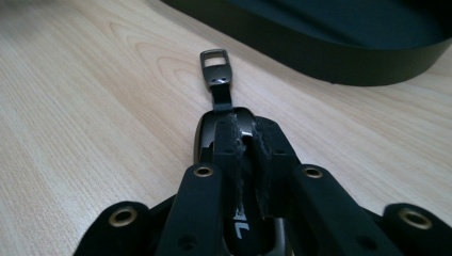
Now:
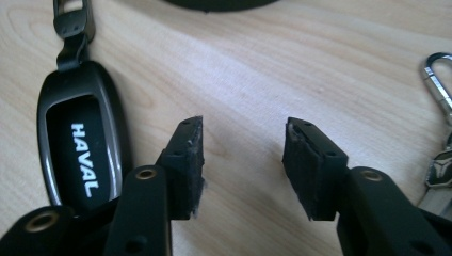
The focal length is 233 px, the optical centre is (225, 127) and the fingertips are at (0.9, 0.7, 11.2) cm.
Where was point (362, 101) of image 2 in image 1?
out of view
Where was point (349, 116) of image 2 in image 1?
out of view
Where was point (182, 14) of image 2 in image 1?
[311, 81]
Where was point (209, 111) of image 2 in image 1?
[348, 171]
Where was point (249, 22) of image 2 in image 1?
[375, 97]
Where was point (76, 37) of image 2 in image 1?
[222, 86]
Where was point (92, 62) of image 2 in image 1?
[242, 108]
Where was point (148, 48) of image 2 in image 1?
[281, 105]
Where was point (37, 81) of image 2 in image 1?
[179, 118]
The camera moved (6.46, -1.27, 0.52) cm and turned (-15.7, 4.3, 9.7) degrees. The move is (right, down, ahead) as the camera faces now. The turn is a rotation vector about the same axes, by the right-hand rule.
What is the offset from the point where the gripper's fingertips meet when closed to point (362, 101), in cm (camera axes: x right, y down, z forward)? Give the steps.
Match in image 1: out of view, so can't triangulate
Depth by eye ≈ 12.0 cm
Right of the camera = (x - centre x) * depth / focal length = (362 - 225) * 12.0 / 233 = 7.1 cm
Down from the camera = (y - centre y) * depth / focal length = (101 - 127) * 12.0 / 233 = -1.3 cm
From the fingertips = (right, down, depth) - fingertips = (7.1, -1.3, 12.0) - (0.9, 0.7, 11.2) = (6.2, -2.0, 0.8) cm
Between the fingers? no
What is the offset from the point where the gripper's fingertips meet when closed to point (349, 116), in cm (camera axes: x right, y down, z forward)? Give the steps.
Match in image 1: out of view, so can't triangulate
Depth by eye ≈ 11.8 cm
Right of the camera = (x - centre x) * depth / focal length = (349 - 225) * 11.8 / 233 = 6.3 cm
Down from the camera = (y - centre y) * depth / focal length = (116 - 127) * 11.8 / 233 = -0.6 cm
From the fingertips = (right, down, depth) - fingertips = (6.3, -0.6, 11.8) - (0.9, 0.7, 11.2) = (5.4, -1.3, 0.6) cm
Between the fingers? no
